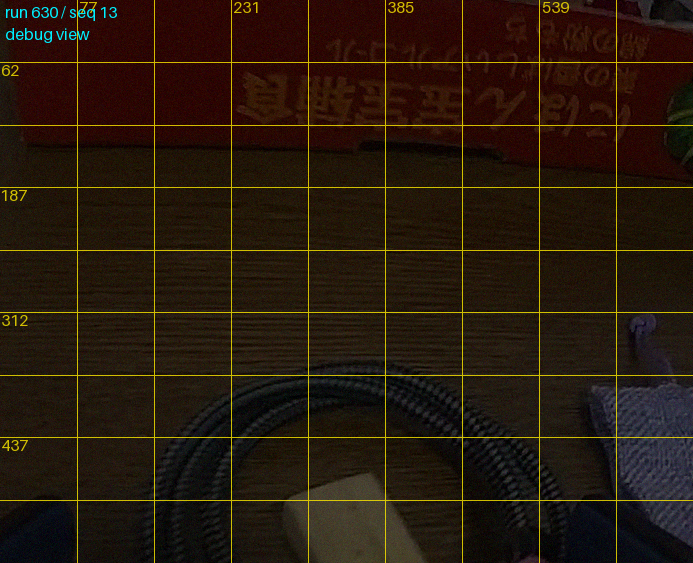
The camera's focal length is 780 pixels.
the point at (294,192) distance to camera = 27.0 cm.
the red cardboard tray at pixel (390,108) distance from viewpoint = 28.1 cm.
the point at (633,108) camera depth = 28.8 cm.
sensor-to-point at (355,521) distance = 15.5 cm.
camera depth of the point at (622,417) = 18.8 cm.
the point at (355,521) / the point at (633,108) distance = 21.0 cm.
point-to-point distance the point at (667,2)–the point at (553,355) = 27.7 cm.
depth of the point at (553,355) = 22.0 cm.
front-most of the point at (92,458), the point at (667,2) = The point at (92,458).
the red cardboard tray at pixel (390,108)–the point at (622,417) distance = 14.6 cm.
